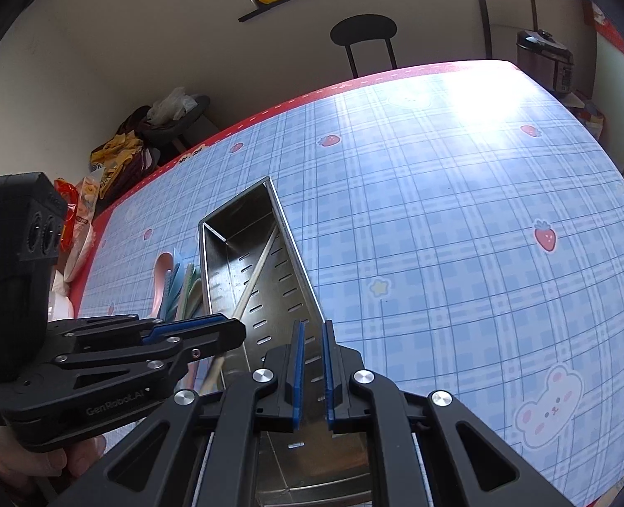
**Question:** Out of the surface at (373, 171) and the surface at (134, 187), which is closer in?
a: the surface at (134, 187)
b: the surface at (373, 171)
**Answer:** b: the surface at (373, 171)

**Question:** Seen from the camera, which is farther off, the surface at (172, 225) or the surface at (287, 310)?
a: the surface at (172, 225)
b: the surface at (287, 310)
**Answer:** a: the surface at (172, 225)

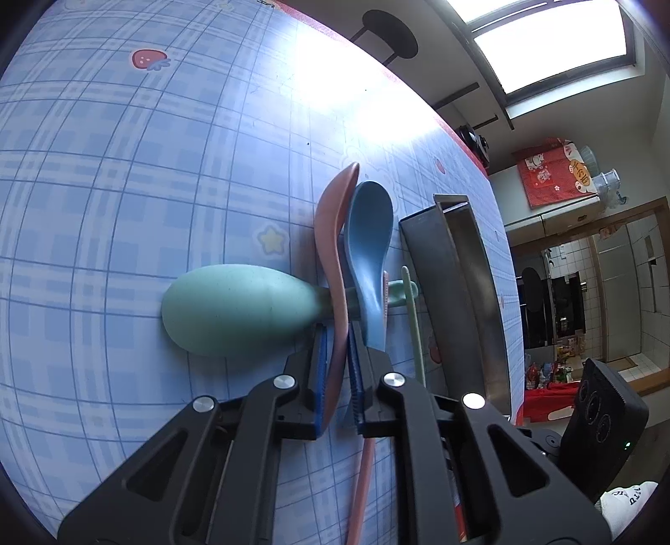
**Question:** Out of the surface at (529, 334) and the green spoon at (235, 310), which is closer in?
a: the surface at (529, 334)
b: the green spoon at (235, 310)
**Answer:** b: the green spoon at (235, 310)

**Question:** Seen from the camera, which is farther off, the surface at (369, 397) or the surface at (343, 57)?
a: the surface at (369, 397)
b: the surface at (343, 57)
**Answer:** b: the surface at (343, 57)

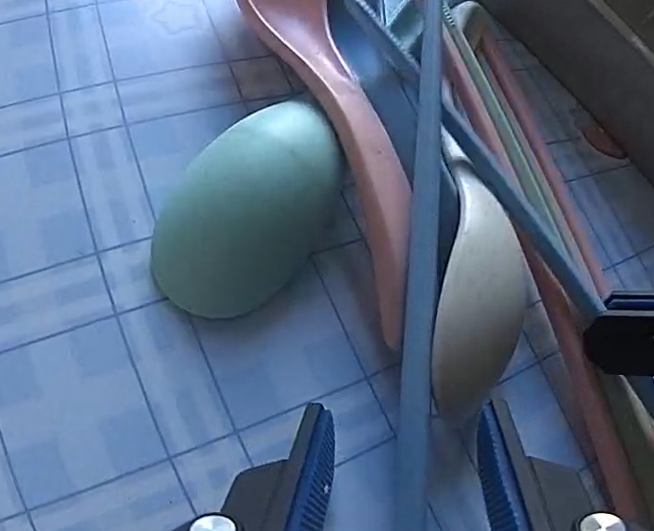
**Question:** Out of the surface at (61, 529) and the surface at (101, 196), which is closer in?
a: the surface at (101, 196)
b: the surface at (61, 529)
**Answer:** b: the surface at (61, 529)

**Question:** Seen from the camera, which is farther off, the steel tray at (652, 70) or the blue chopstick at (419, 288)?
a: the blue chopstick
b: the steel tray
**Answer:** b: the steel tray

